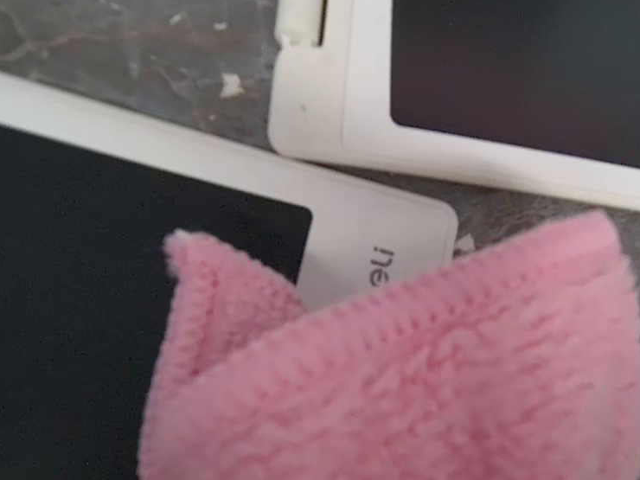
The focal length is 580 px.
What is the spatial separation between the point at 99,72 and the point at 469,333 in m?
0.083

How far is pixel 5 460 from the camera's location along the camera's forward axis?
98 mm

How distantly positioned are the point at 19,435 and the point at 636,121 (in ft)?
0.441

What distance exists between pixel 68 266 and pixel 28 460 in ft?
0.097

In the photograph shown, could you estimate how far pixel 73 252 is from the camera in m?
0.107

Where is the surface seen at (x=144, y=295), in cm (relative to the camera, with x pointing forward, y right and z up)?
(10.6, -2.8, -1.0)

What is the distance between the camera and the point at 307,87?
120 millimetres

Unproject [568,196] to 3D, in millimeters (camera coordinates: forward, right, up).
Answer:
(121, 54, 9)

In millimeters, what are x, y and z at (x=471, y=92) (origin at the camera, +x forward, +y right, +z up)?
(124, 33, 28)

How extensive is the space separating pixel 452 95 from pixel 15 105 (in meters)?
0.079

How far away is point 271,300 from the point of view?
0.320 feet

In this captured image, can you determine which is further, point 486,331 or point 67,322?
point 67,322

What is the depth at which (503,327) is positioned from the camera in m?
0.070

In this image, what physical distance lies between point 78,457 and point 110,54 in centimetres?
6.6

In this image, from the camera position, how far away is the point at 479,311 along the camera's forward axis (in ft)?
0.230

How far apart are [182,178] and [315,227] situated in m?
0.024

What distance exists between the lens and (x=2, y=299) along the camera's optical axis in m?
0.104

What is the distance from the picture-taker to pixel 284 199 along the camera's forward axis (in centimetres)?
11.4

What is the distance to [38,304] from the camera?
0.104 m

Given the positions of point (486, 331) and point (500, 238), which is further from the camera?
point (500, 238)
